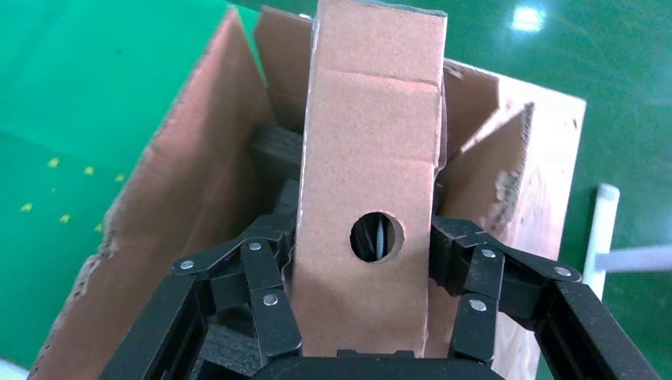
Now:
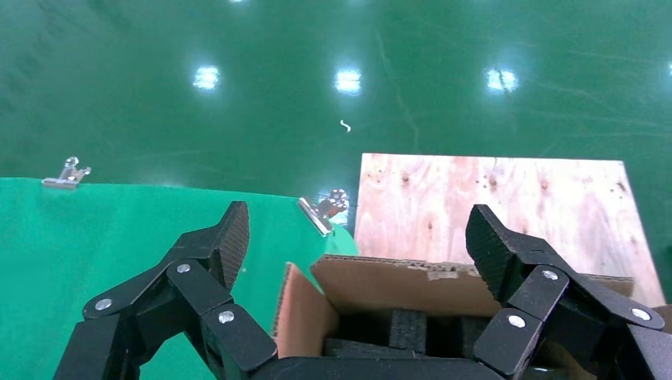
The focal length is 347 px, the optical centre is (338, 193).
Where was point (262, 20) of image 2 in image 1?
out of view
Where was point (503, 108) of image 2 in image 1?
out of view
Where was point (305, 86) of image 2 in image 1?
out of view
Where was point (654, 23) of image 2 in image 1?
out of view
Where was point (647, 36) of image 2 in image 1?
out of view
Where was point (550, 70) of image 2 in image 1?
out of view
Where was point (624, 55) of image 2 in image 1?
out of view
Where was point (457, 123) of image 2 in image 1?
out of view
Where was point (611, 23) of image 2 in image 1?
out of view
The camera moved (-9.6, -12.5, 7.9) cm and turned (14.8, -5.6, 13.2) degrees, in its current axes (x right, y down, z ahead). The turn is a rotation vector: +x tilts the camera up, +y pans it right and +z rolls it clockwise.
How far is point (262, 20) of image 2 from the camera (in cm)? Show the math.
Match in image 1: out of view, so can't triangulate
Depth by eye: about 75.8 cm
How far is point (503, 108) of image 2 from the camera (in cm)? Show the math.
Match in image 1: out of view, so can't triangulate
Depth by eye: about 58.4 cm
